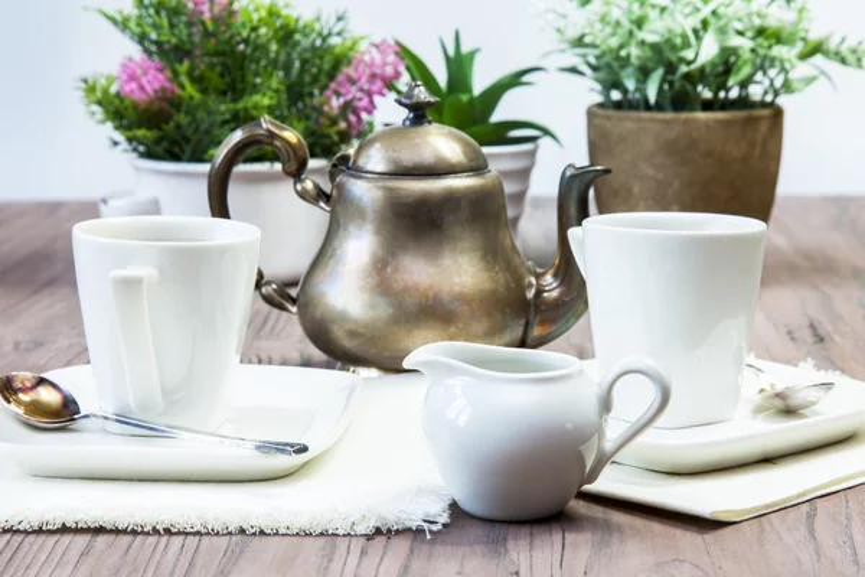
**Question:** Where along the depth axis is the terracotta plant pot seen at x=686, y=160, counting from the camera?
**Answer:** 142.1 centimetres

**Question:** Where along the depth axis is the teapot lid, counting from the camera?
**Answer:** 110.2 centimetres

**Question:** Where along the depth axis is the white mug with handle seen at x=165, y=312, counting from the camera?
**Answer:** 94.2 centimetres

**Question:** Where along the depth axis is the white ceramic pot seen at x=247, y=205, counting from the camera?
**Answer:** 137.1 centimetres

